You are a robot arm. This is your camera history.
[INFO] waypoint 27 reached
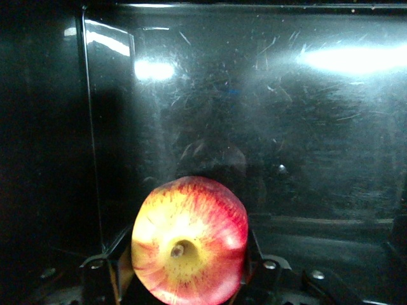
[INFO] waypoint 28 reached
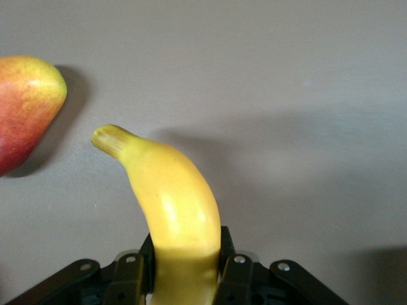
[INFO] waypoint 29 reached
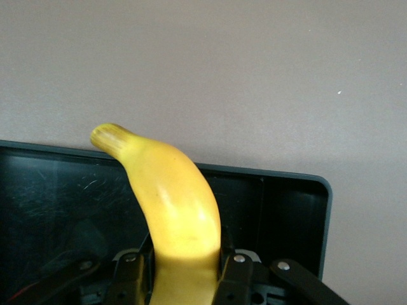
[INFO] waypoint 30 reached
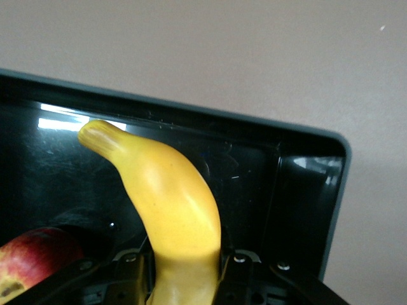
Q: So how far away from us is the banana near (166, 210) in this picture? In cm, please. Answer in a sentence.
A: Relative to the camera, the banana near (166, 210) sits at a depth of 12.2 cm.
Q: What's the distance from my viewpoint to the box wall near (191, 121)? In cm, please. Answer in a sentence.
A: The box wall near (191, 121) appears at a camera distance of 21.1 cm.
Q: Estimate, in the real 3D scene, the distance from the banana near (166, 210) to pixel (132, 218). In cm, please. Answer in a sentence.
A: A string stretched from the banana near (166, 210) to pixel (132, 218) would measure 13.8 cm.
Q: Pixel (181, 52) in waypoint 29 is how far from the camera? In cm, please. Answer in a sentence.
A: The photo places pixel (181, 52) in waypoint 29 at a depth of 25.6 cm.
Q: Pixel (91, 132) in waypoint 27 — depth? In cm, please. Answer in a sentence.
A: Pixel (91, 132) in waypoint 27 has a depth from the camera of 19.9 cm.
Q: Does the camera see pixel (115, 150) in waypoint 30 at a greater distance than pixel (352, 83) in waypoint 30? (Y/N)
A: N
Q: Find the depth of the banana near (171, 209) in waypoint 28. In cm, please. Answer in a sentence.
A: The camera sees the banana near (171, 209) in waypoint 28 at a depth of 11.9 cm.
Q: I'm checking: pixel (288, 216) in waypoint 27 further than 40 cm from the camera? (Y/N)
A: N
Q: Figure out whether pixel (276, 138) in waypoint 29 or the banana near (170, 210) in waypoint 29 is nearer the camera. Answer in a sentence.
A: Of pixel (276, 138) in waypoint 29 and the banana near (170, 210) in waypoint 29, the one nearer the lens is the banana near (170, 210) in waypoint 29.
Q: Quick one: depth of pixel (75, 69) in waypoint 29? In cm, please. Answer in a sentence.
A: The distance from the camera to pixel (75, 69) in waypoint 29 comes out to 24.2 cm.
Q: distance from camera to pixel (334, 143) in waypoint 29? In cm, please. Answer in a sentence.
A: In camera coordinates, pixel (334, 143) in waypoint 29 has a depth of 28.2 cm.
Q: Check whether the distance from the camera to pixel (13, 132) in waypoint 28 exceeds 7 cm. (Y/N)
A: Y
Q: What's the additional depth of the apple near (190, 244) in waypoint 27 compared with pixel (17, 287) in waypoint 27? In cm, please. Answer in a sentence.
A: The apple near (190, 244) in waypoint 27 is farther from the camera than pixel (17, 287) in waypoint 27 by 3.2 cm.
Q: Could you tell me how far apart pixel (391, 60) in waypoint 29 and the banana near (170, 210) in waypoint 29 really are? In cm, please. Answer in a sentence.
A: Between pixel (391, 60) in waypoint 29 and the banana near (170, 210) in waypoint 29, the distance is 32.5 cm.
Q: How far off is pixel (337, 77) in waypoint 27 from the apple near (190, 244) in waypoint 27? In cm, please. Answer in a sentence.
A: The direct distance between the apple near (190, 244) in waypoint 27 and pixel (337, 77) in waypoint 27 works out to 14.0 cm.
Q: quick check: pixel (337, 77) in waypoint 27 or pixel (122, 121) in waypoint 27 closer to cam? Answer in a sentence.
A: Comparing pixel (337, 77) in waypoint 27 with pixel (122, 121) in waypoint 27, the nearer to the camera is pixel (337, 77) in waypoint 27.
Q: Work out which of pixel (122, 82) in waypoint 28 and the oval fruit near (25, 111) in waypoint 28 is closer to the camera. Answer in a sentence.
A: Of pixel (122, 82) in waypoint 28 and the oval fruit near (25, 111) in waypoint 28, the lower depth value goes to the oval fruit near (25, 111) in waypoint 28.
